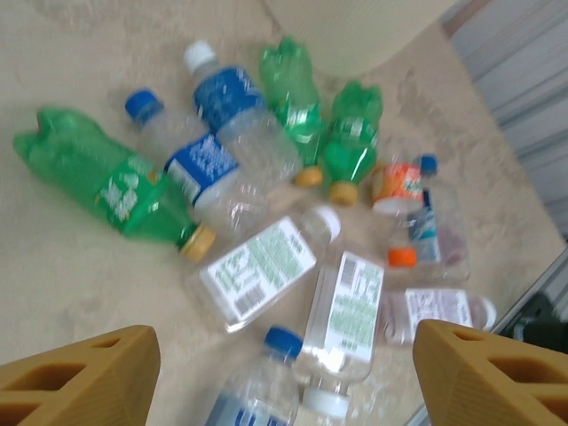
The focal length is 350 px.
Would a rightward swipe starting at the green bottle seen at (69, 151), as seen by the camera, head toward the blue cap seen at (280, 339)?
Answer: Yes
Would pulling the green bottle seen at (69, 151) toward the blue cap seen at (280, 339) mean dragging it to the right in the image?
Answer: Yes
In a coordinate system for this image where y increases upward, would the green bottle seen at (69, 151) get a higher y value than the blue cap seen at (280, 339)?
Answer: Yes
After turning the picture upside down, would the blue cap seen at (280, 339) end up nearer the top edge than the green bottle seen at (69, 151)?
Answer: Yes
